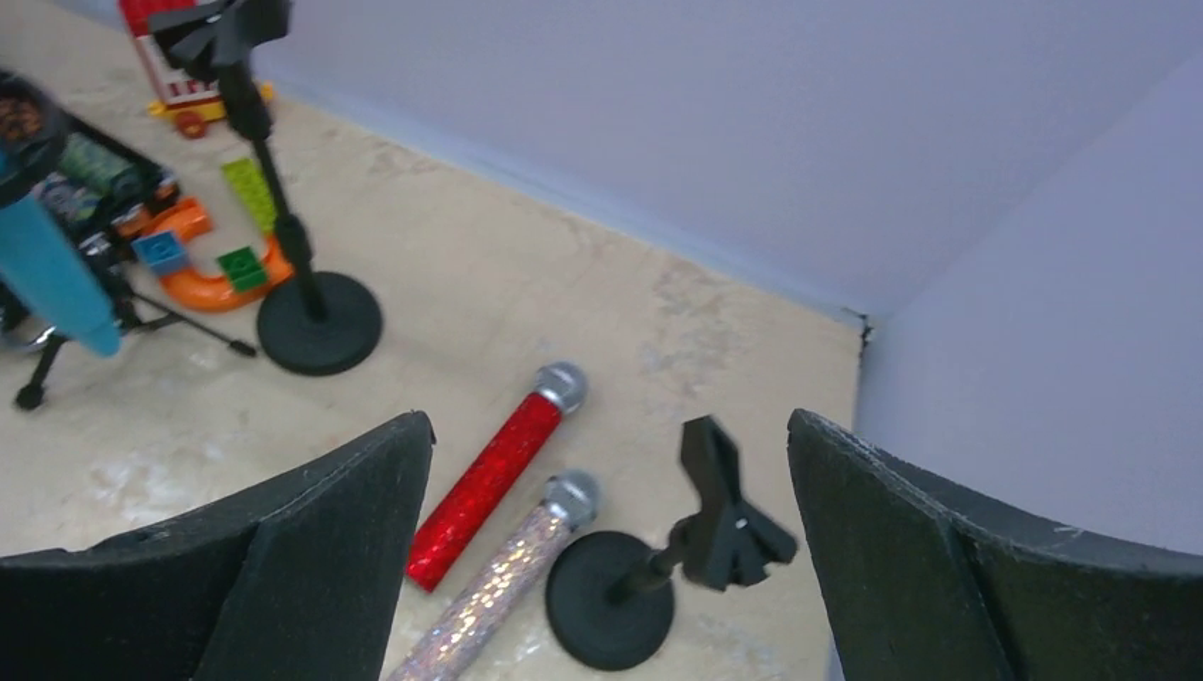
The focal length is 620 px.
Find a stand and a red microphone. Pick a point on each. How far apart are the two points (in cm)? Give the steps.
Stand: at (612, 602), depth ≈ 49.9 cm
Red microphone: at (457, 518), depth ≈ 48.8 cm
Offset in the image plane ≈ 14.2 cm
Depth offset = 49.9 - 48.8 = 1.1 cm
Distance = √(offset in the image plane² + depth offset²) = √(14.2² + 1.1²) = 14.2 cm
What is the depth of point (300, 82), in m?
0.718
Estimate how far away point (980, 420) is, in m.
0.511
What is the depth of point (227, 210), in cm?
61.6
